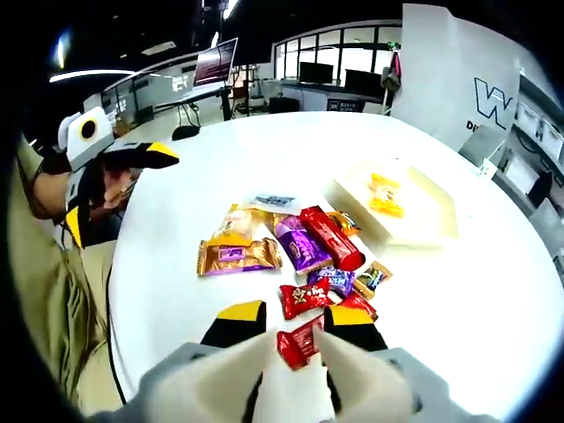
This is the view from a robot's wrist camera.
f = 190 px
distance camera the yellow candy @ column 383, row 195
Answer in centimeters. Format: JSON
{"result_cm": 23.4}
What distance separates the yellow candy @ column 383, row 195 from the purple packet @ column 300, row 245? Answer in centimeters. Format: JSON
{"result_cm": 14.2}
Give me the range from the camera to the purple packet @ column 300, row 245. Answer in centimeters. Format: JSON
{"result_cm": 17.8}
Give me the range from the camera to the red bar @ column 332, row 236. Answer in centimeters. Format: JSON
{"result_cm": 19.0}
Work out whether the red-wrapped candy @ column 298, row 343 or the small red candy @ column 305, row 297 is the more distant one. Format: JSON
{"result": "small red candy"}
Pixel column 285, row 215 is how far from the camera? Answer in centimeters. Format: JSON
{"result_cm": 21.0}
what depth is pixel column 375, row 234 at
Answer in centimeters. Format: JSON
{"result_cm": 20.0}
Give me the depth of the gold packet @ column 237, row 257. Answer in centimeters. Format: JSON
{"result_cm": 16.6}
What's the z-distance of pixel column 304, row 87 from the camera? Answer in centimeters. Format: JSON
{"result_cm": 203.9}
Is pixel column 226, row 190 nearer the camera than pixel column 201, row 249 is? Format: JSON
{"result": false}
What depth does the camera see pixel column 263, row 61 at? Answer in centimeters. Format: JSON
{"result_cm": 176.2}
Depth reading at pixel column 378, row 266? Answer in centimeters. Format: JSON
{"result_cm": 17.5}
